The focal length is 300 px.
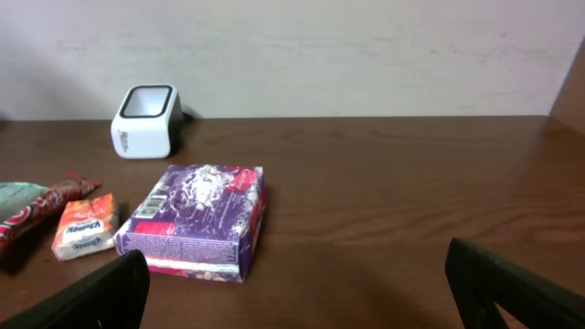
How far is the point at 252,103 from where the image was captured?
589 millimetres

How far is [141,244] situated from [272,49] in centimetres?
40.5

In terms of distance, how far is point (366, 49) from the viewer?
0.537 meters

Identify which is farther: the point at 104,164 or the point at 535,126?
the point at 535,126

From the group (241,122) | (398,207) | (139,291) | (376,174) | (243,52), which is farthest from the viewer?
(241,122)

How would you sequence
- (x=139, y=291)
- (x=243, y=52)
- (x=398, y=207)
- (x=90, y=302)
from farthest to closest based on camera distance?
(x=243, y=52)
(x=398, y=207)
(x=139, y=291)
(x=90, y=302)

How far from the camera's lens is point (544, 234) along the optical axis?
12.75 inches

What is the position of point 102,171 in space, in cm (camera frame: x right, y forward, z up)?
(-28.1, 44.3, -1.2)

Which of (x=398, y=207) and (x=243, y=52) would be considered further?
(x=243, y=52)

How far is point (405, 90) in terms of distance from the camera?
57.5 cm

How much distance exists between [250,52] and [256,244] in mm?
366

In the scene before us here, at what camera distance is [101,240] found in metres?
0.298

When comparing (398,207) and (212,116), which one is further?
(212,116)

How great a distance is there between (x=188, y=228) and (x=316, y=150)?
279mm

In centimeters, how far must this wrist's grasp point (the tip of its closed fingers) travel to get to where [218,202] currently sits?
20.5

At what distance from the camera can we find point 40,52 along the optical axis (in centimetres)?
53.8

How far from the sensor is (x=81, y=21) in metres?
0.511

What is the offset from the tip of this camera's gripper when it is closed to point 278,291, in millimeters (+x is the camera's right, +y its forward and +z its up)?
(-10, 174, -82)

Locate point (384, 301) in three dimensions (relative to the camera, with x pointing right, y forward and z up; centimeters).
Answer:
(8.3, 25.9, -12.1)

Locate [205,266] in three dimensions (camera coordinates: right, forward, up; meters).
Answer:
(-0.075, 0.262, -0.091)

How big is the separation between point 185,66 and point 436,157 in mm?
468

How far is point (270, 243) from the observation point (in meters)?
0.318

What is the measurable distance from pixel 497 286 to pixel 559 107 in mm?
705

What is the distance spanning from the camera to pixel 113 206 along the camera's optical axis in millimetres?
333

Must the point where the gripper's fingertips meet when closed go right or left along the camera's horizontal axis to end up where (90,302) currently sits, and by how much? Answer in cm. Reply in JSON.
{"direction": "left", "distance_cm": 4.7}

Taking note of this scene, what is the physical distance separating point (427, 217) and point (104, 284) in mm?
349

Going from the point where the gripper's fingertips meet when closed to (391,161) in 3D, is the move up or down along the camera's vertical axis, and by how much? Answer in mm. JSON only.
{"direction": "up", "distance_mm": 38}
